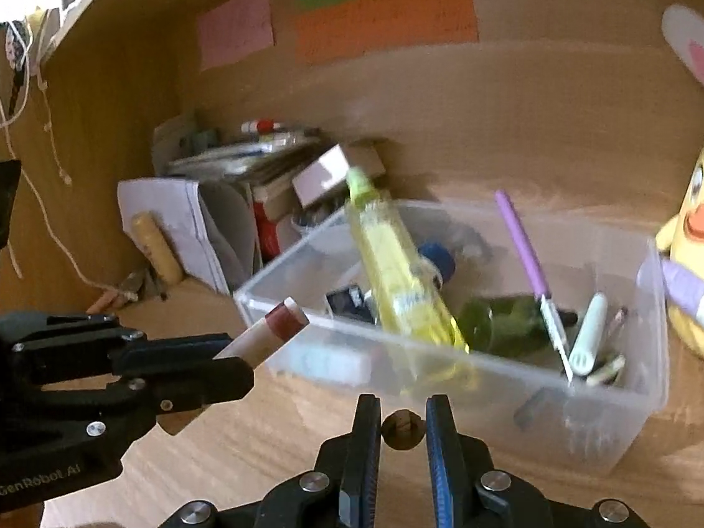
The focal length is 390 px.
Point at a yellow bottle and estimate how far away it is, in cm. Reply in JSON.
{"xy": [409, 305], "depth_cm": 24.2}
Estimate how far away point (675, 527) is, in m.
0.14
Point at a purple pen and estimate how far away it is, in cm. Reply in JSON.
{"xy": [551, 316], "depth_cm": 22.7}
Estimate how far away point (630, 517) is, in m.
0.06
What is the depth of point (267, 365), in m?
0.29
